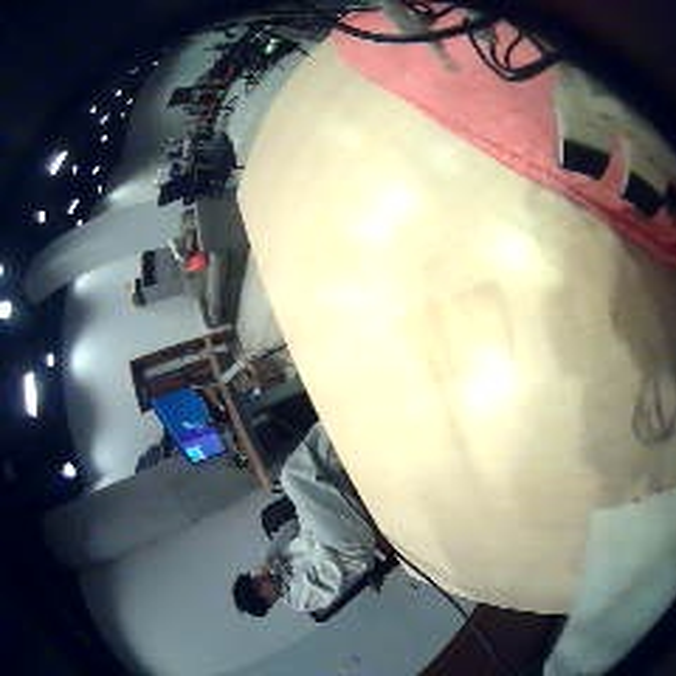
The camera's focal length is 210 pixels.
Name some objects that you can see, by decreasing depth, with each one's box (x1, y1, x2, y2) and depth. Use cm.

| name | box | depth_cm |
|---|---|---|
| red object | [183, 251, 208, 273] | 208.2 |
| blue computer monitor | [152, 389, 225, 465] | 115.2 |

